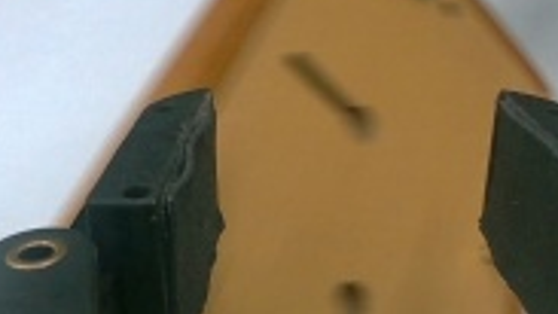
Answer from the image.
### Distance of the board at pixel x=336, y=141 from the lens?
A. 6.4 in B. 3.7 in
A

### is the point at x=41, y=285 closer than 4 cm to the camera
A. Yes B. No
B

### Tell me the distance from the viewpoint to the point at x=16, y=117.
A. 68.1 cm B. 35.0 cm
B

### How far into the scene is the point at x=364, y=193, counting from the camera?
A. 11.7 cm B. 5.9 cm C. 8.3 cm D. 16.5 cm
D

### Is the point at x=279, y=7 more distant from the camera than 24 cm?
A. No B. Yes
A

